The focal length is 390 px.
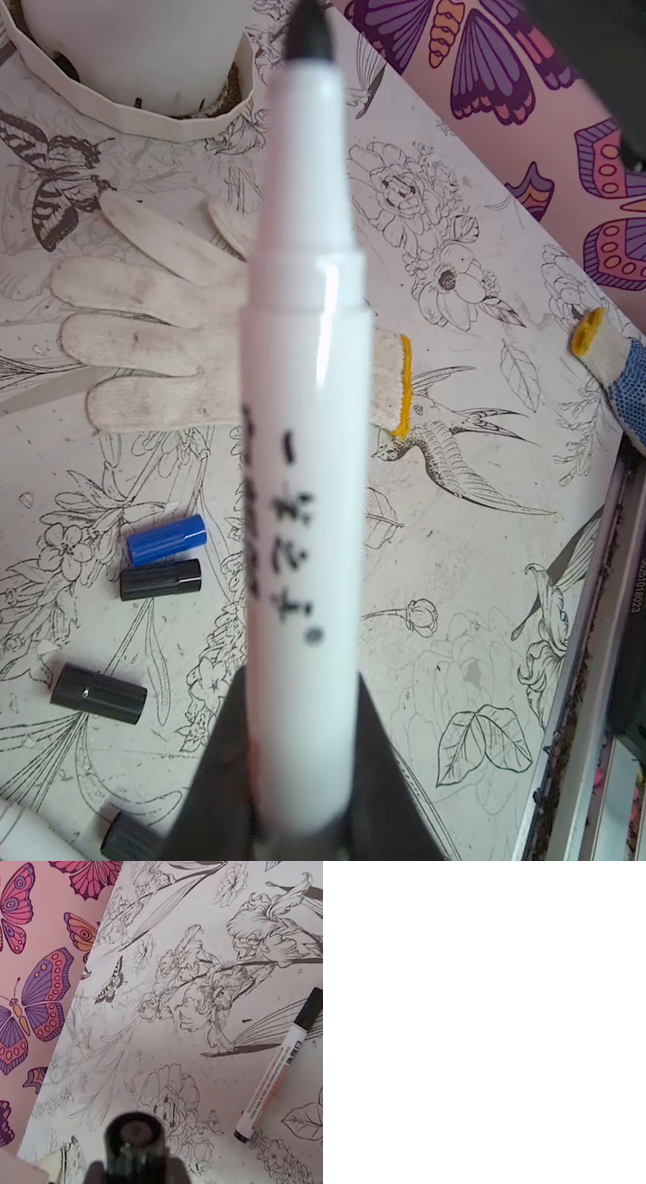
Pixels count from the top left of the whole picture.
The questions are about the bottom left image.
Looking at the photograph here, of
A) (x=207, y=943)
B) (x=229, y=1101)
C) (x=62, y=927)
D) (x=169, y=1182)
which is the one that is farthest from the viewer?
(x=62, y=927)

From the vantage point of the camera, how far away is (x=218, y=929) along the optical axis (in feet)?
1.573

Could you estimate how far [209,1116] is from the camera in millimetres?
402

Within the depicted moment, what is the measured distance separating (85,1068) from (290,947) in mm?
371

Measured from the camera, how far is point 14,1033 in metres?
0.773

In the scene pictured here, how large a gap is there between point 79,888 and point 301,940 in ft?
1.871

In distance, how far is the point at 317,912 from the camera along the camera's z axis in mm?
373

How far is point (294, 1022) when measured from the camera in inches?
13.50

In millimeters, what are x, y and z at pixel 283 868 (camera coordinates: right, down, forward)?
(134, -161, 425)

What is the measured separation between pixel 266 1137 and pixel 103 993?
1.276ft

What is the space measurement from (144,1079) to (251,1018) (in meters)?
0.166

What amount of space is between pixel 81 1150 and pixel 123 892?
0.435 m

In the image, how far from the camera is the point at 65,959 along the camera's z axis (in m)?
0.814

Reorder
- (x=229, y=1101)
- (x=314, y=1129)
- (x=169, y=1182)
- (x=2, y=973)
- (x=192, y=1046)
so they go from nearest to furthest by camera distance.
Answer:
(x=169, y=1182) → (x=314, y=1129) → (x=229, y=1101) → (x=192, y=1046) → (x=2, y=973)

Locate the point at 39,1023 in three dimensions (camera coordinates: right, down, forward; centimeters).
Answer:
(-25.4, -0.2, 79.9)

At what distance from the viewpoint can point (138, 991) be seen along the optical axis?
1.894 feet

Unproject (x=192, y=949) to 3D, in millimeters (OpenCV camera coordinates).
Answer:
(39, -91, 506)

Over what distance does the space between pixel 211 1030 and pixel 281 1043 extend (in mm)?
90

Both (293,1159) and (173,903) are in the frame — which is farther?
(173,903)

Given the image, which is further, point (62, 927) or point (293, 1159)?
point (62, 927)

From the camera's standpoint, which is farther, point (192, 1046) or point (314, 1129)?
point (192, 1046)

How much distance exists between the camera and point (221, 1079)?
40.3cm

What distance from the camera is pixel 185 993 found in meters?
0.489
